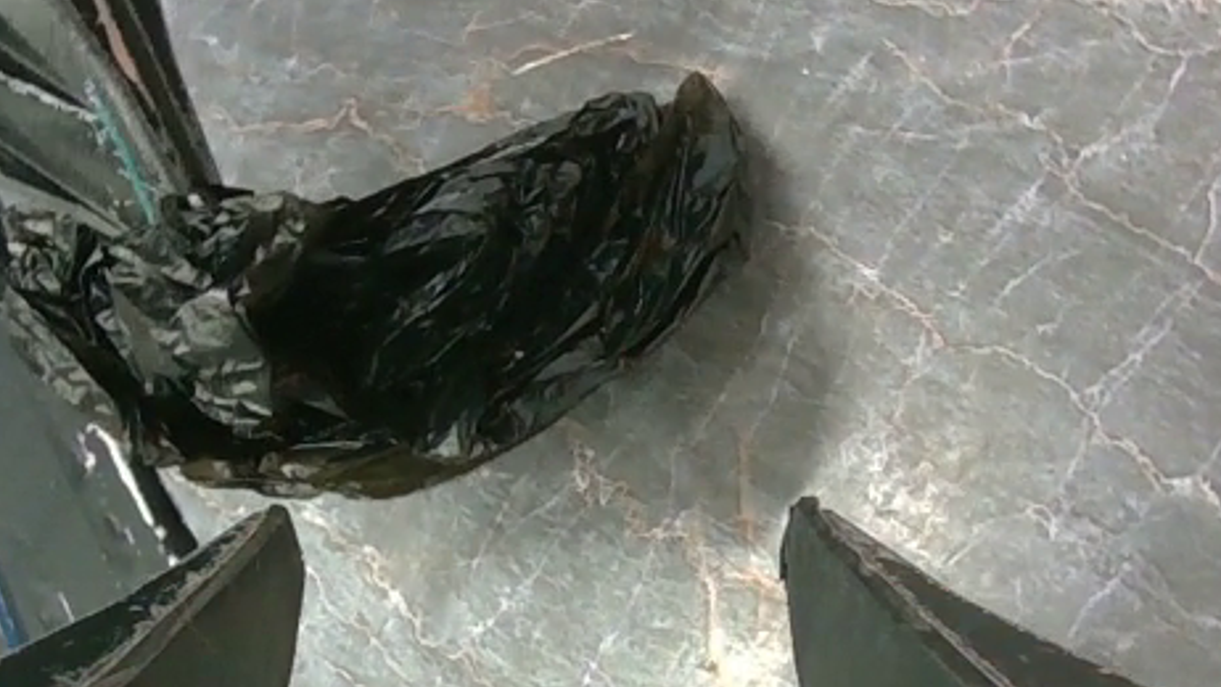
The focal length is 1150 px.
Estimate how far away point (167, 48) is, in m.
0.229
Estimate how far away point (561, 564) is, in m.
0.240
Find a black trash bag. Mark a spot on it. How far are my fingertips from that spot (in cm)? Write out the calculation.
Where the fingertips would meet: at (539, 534), depth ≈ 15.0 cm
Black trash bag: at (321, 347), depth ≈ 19.7 cm
Forward = object depth - fingertip depth = 19.7 - 15.0 = 4.7 cm
Right of the fingertips ≈ -3.8 cm
Down from the fingertips ≈ -2.7 cm
Straight-line distance = √(forward² + right² + down²) = √(4.7² + (-3.8)² + (-2.7)²) = 6.6 cm
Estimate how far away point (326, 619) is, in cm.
27.0
